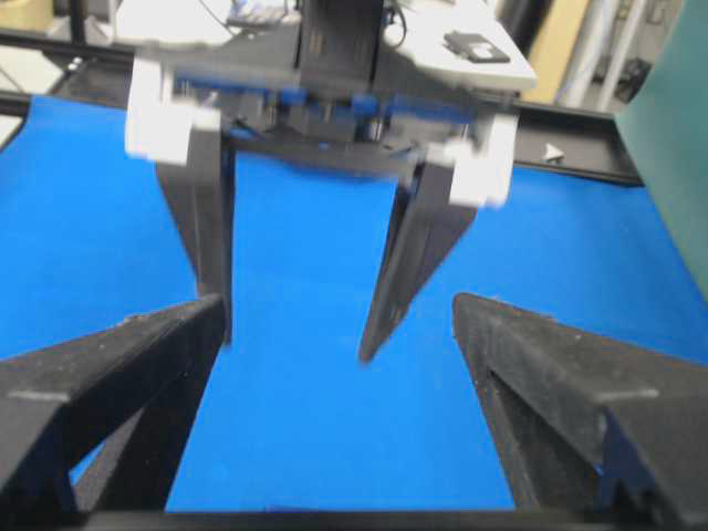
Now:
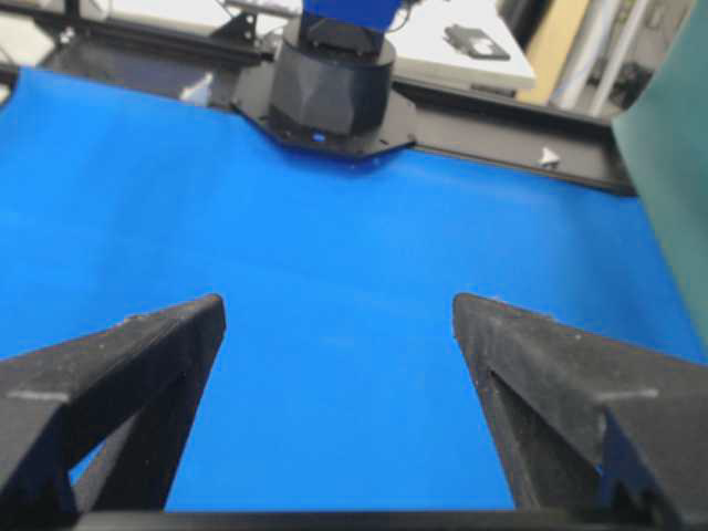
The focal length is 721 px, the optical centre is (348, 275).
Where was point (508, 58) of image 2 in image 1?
[508, 60]
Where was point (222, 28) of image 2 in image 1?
[224, 46]
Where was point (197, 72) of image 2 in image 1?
[202, 91]
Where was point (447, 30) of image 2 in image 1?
[446, 37]
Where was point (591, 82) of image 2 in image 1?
[596, 80]
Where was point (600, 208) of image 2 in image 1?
[606, 200]
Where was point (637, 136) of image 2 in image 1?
[640, 128]
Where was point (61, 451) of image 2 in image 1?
on the gripper
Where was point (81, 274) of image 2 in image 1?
[97, 290]
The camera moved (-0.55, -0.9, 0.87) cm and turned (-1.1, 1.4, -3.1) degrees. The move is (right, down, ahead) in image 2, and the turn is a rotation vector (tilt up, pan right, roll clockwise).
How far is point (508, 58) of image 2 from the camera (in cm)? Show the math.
Match in image 1: (508, 60)
Lens distortion: small
Without the rotation = (508, 60) rotated by (1.1, -1.4, 3.1) degrees = (502, 55)
Parallax in x = 502 − 508 = -6 px, too small to triangulate
Depth ≈ 109.5 cm
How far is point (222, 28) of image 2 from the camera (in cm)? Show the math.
Match in image 1: (224, 46)
Lens distortion: small
Without the rotation = (224, 46) rotated by (1.1, -1.4, 3.1) degrees = (218, 23)
Parallax in y = 23 − 28 = -5 px, too small to triangulate
Depth ≈ 81.9 cm
